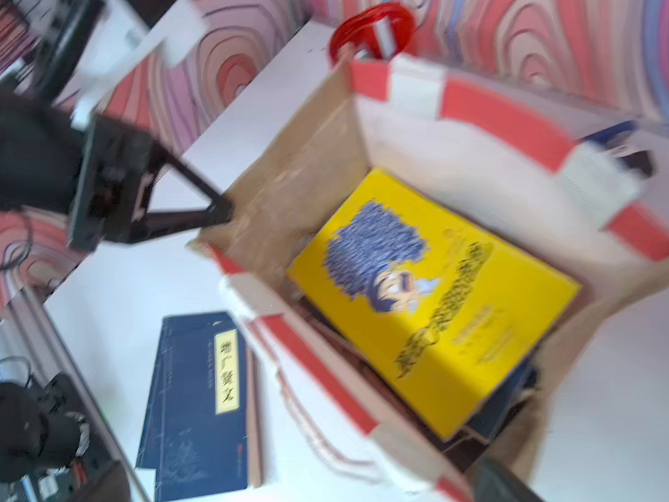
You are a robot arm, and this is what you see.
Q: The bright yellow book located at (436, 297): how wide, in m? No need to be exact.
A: 0.15 m
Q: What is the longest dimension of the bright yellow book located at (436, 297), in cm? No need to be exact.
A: 21 cm
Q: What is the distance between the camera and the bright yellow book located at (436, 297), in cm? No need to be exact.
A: 31 cm
